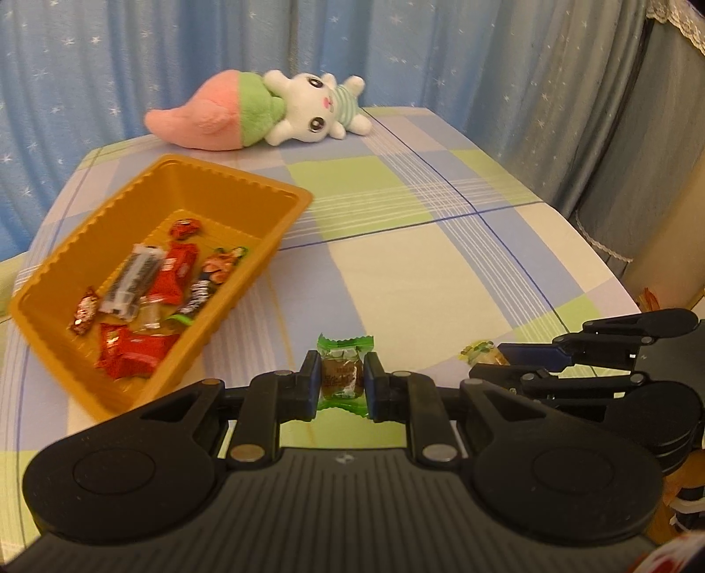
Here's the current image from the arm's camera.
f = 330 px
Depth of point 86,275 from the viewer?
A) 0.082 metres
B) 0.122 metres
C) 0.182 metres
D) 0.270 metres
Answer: D
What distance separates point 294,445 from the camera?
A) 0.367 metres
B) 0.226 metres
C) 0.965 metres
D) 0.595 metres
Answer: B
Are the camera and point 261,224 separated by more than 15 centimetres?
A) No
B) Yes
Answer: B
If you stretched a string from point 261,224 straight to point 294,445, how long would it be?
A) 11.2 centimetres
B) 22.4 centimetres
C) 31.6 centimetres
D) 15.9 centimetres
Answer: B
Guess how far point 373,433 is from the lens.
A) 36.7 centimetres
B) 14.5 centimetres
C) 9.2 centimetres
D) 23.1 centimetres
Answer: D
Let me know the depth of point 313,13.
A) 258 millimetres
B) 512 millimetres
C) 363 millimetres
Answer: B
